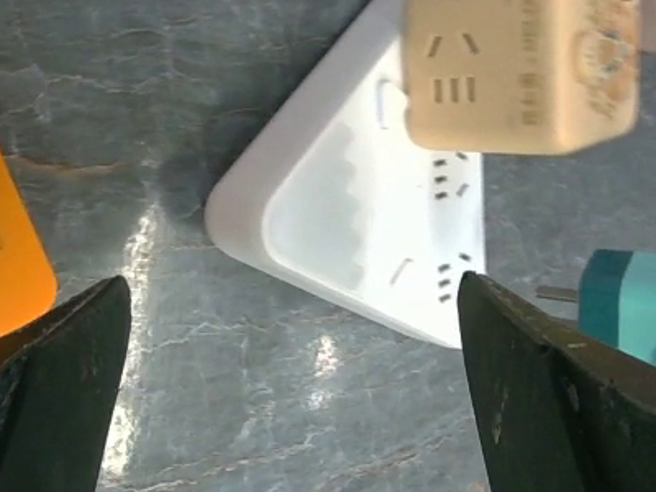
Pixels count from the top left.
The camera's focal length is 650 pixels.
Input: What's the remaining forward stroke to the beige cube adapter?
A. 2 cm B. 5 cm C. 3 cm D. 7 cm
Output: D
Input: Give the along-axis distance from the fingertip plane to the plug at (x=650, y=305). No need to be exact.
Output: 2 cm
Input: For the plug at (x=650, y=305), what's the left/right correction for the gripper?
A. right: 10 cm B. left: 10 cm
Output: A
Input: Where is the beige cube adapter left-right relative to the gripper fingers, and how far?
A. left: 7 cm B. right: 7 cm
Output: B
